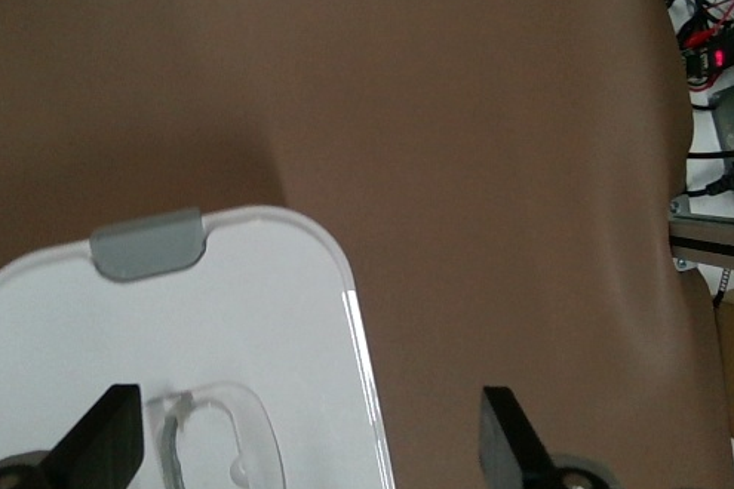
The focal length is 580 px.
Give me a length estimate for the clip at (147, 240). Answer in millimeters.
Roughly 66 mm.

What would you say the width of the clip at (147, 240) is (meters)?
Around 0.035 m, I'd say.

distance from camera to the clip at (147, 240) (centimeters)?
33.5 cm, roughly.

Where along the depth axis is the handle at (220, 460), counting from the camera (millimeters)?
I'd estimate 355 mm.

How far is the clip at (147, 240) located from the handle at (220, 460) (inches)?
About 5.7 in apart.

